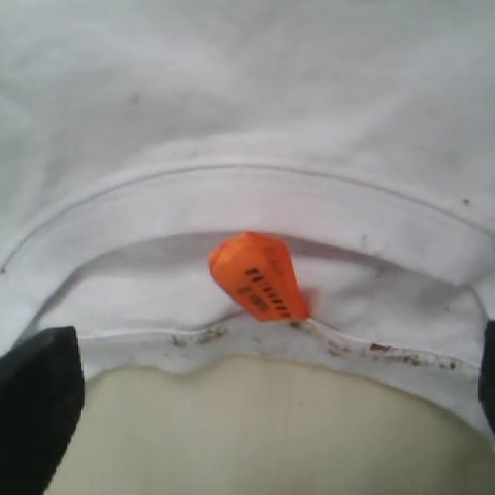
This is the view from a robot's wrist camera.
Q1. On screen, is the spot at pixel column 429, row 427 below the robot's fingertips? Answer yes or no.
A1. Yes

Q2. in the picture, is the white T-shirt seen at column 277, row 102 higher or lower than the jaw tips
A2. Higher

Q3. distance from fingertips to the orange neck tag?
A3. ~0.022 m

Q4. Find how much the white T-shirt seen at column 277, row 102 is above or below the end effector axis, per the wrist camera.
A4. 0.054 m up

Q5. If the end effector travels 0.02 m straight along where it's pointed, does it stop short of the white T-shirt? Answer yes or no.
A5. Yes

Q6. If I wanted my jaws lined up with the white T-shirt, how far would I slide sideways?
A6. 0.001 m left

